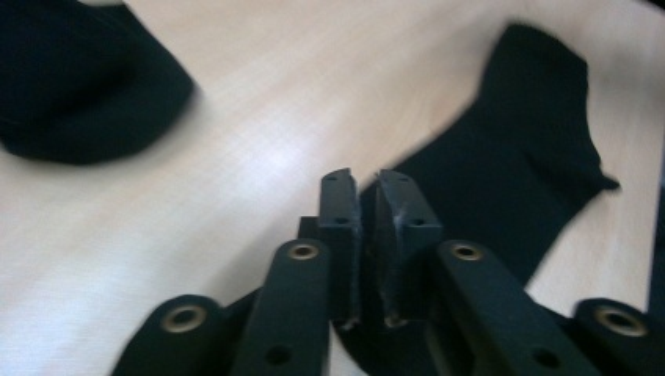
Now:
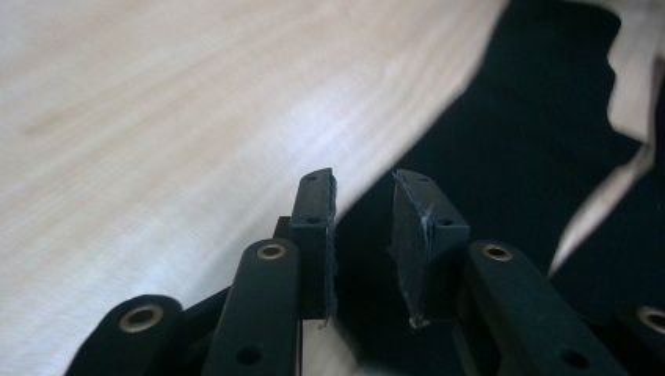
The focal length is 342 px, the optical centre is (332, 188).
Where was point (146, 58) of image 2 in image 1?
out of view
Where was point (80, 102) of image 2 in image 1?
out of view
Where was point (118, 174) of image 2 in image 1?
out of view
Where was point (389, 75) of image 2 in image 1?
[253, 30]
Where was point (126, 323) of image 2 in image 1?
on the gripper
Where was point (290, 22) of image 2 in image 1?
out of view
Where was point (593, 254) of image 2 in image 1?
[412, 168]
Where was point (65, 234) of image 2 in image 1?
out of view
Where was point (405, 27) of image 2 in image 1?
out of view
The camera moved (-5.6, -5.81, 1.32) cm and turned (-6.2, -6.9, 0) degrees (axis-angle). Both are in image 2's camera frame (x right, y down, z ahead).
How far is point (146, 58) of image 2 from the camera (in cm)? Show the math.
Same point in image 1: out of view, so can't triangulate
Estimated depth: about 18.1 cm
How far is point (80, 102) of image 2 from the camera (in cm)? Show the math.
Same point in image 1: out of view, so can't triangulate
Estimated depth: about 16.5 cm
